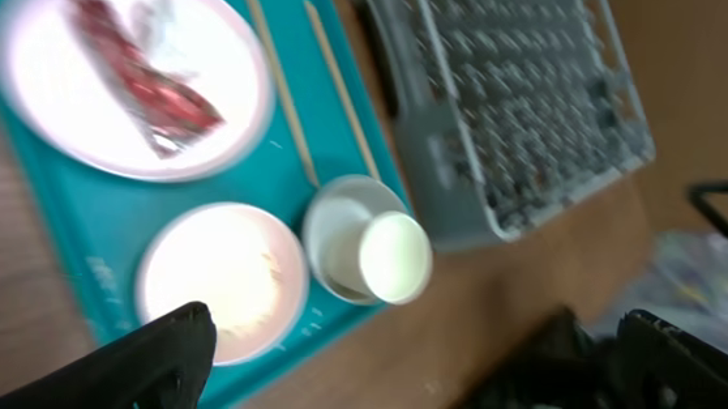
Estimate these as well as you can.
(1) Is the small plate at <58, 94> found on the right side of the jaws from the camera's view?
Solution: no
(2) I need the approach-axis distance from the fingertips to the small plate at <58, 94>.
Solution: Around 23.1 cm to go.
